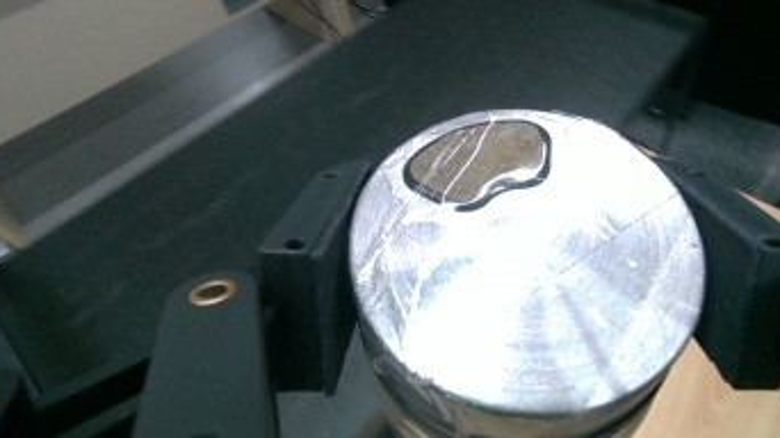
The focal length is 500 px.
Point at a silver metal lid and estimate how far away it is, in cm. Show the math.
Position in the image: (527, 261)
Edge pixels: (352, 272), (703, 272)
Span in pixels = 703 - 352 = 351 px
Actual span ≈ 5.3 cm
Distance = focal length · actual span / span in pixels = 500 · 5.3 / 351 = 7.5 cm
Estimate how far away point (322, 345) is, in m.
0.075
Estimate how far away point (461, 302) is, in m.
0.070
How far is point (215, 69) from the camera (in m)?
2.015
